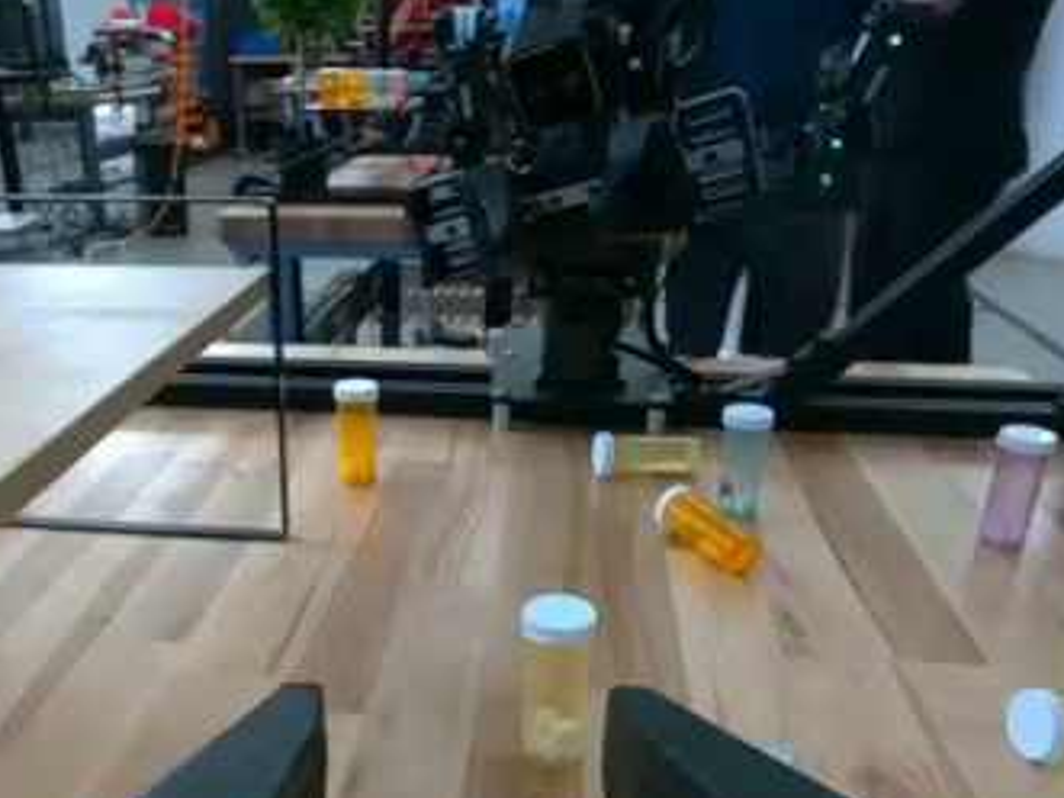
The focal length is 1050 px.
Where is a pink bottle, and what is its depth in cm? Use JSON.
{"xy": [1030, 445], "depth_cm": 54.1}
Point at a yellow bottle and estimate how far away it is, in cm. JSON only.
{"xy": [692, 526], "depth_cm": 54.6}
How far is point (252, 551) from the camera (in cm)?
55.2
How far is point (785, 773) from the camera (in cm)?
8.4
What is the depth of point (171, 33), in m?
4.444
